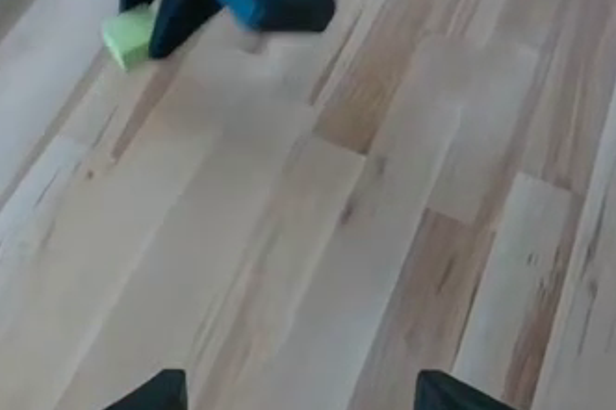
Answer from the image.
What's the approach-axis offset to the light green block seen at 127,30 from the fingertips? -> Roughly 30.3 cm.
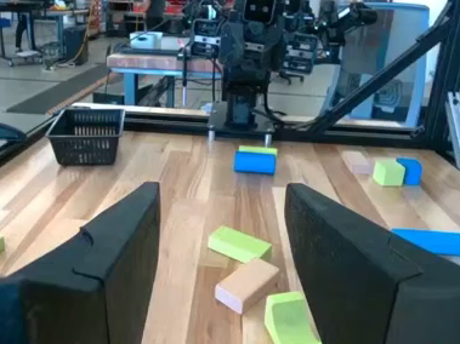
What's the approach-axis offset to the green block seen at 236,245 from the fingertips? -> Roughly 25.4 cm.
